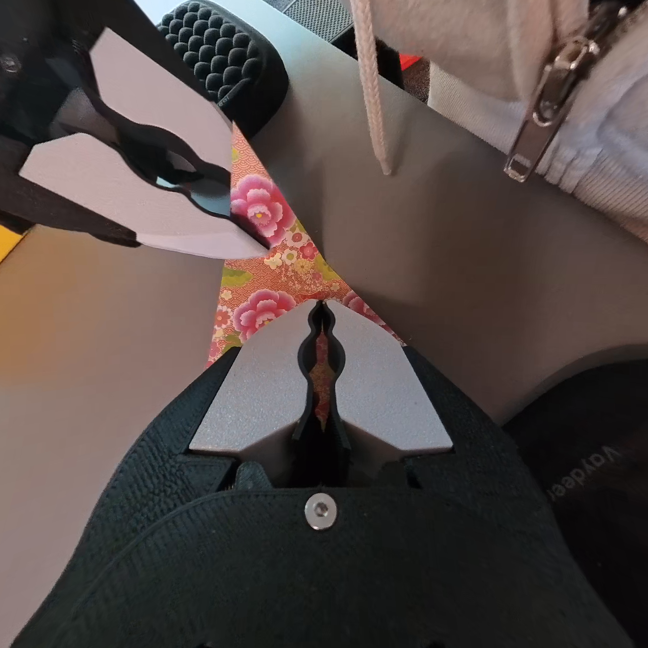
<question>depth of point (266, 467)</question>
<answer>Close to 0.067 m.</answer>
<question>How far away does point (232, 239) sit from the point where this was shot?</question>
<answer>Somewhere near 0.126 m.</answer>
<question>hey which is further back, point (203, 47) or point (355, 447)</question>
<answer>Point (203, 47) lies farther out.</answer>
